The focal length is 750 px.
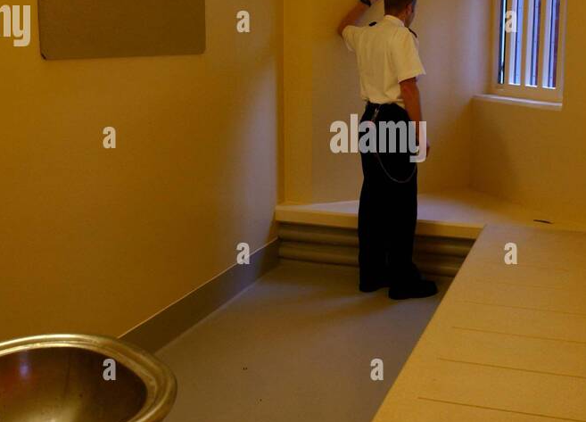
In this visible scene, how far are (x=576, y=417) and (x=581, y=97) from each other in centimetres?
245

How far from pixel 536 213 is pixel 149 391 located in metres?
2.95

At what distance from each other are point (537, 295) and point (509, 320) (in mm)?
326

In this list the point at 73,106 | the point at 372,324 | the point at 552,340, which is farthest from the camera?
the point at 372,324

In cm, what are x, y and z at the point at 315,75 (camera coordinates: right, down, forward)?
(13, -78, 426)

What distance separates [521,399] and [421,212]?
2466 millimetres

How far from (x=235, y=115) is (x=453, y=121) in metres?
1.54

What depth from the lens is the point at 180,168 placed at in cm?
339

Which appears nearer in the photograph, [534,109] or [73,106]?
[73,106]

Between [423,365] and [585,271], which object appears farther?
[585,271]

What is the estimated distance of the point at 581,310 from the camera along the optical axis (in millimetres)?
2445

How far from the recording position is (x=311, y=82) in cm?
426

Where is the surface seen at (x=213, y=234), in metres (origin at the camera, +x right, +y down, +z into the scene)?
(-0.38, 0.11, 3.72)

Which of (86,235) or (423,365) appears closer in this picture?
(423,365)

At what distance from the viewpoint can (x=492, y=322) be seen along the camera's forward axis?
7.60 feet

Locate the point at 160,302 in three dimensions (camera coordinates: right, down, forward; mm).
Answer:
(-572, 394, 3366)

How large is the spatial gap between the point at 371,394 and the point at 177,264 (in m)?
1.09

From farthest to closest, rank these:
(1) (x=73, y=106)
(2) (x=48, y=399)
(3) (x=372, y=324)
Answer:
(3) (x=372, y=324), (1) (x=73, y=106), (2) (x=48, y=399)

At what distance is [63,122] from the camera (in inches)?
105

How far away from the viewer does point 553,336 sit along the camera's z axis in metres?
2.20

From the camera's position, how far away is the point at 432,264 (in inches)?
162

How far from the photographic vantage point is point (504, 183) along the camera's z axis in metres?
4.43

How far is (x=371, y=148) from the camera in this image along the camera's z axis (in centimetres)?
377
